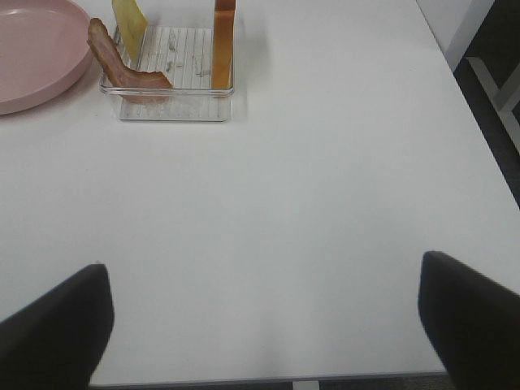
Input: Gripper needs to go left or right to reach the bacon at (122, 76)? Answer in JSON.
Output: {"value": "left"}
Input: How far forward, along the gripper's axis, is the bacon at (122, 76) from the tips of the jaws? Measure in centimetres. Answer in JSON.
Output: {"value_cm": 34.3}
